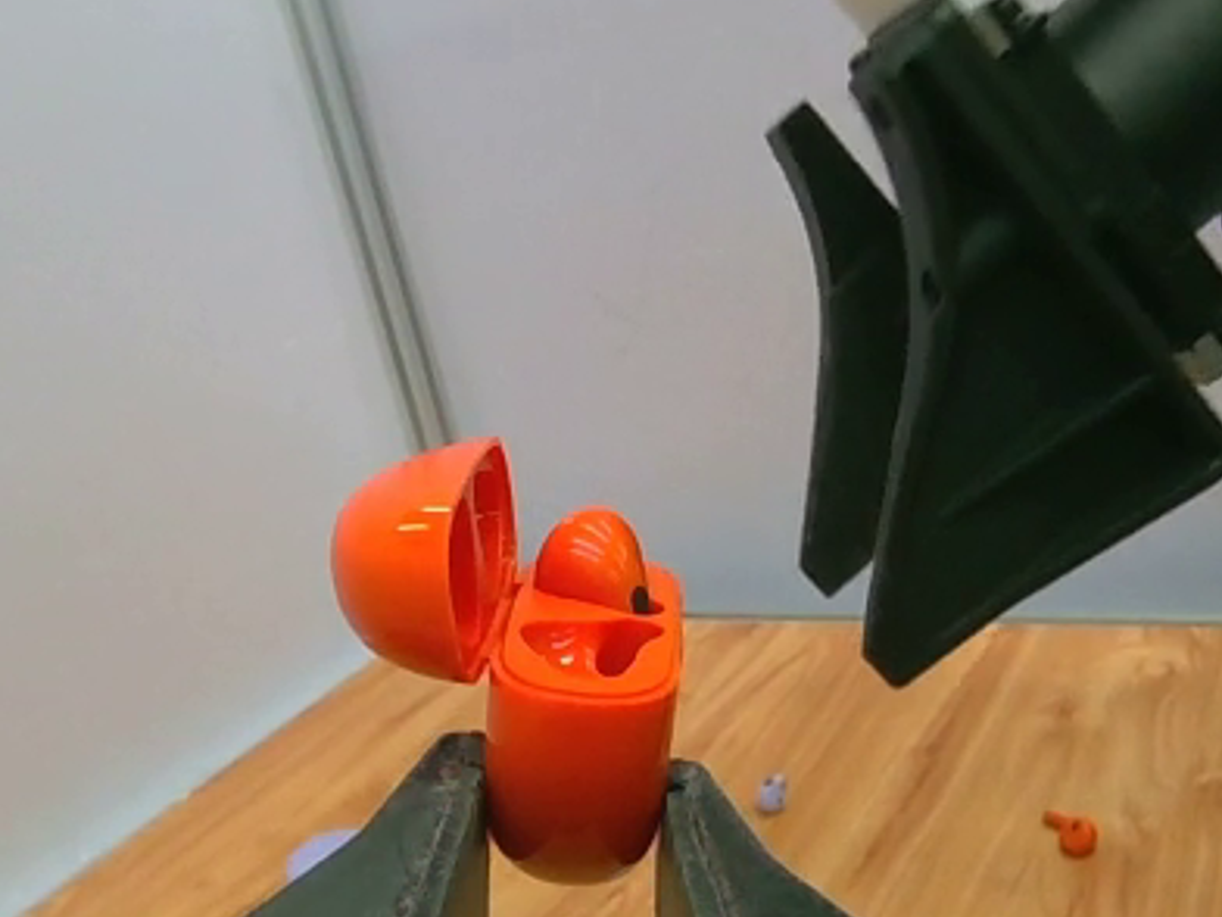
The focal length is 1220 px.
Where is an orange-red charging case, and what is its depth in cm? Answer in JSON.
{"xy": [431, 587], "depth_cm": 13.0}
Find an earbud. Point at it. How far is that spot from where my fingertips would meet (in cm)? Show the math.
Where the fingertips would meet: pixel (574, 774), depth ≈ 14.9 cm
Earbud: pixel (593, 556), depth ≈ 13.5 cm
Ahead = object depth - fingertip depth = 13.5 - 14.9 = -1.4 cm
Right of the fingertips ≈ 0.2 cm
Down from the fingertips ≈ -2.6 cm
Straight-line distance = √(ahead² + right² + down²) = √((-1.4)² + 0.2² + (-2.6)²) = 3.0 cm
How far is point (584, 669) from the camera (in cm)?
12.6
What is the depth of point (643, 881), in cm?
57.6
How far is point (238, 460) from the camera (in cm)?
85.6
